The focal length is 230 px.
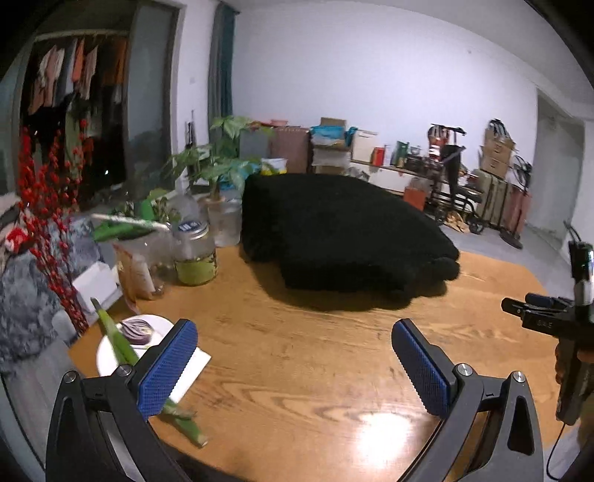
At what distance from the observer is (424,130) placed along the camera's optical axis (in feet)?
6.73

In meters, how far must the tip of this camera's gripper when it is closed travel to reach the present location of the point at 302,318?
0.27

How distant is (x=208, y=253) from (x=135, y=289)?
0.17m

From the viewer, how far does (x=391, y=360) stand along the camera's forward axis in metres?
0.31

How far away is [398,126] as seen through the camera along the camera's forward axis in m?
2.13

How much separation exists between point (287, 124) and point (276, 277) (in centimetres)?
256.7

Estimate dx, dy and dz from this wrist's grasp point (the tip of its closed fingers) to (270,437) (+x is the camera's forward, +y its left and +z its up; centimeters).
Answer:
(7.6, 2.8, -18.5)

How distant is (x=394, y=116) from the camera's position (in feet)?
6.85

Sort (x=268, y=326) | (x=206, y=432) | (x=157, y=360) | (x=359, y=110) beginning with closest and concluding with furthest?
(x=157, y=360) < (x=206, y=432) < (x=268, y=326) < (x=359, y=110)

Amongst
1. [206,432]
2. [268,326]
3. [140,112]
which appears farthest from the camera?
[140,112]

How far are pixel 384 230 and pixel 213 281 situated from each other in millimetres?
369

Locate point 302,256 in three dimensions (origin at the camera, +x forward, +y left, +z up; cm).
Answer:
(39.9, -1.5, -0.4)

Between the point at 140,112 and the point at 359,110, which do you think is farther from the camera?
the point at 359,110

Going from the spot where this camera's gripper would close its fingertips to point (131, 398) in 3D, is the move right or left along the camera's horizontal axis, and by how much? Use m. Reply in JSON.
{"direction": "left", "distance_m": 0.053}

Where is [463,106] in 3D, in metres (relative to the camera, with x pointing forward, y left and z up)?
(1.739, -2.071, 1.797)

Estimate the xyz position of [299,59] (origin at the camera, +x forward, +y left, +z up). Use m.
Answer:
(2.017, -0.066, 2.373)

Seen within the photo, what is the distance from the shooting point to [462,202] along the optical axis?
75.45 inches

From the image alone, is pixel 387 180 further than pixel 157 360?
Yes

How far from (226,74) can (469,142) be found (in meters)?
3.18

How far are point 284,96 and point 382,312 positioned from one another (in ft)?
9.22

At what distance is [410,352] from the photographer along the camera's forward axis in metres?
0.09

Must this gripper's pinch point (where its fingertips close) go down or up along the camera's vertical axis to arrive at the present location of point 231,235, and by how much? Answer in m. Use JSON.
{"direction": "up", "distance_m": 0.085}

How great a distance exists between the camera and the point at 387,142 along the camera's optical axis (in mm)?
2244

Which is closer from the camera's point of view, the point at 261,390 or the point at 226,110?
the point at 261,390

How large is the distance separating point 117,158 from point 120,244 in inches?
79.39

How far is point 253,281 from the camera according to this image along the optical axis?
1.523 ft

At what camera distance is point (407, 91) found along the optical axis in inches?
74.87
